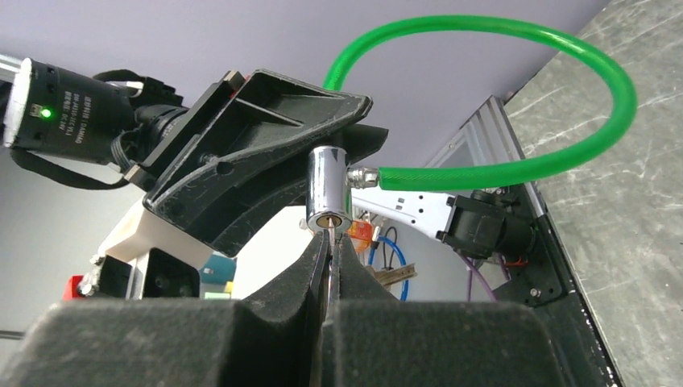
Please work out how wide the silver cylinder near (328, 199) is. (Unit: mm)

20 mm.

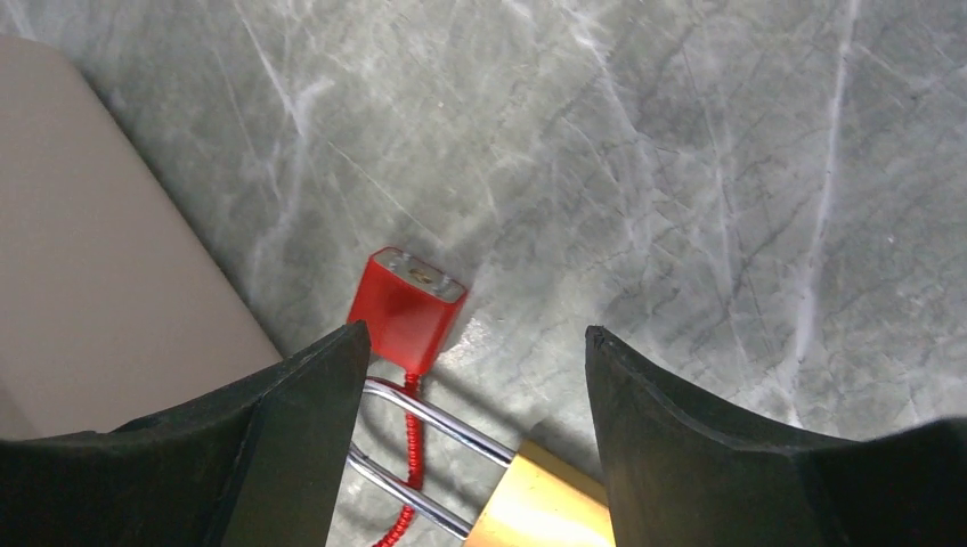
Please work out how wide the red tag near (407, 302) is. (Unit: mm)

33 mm.

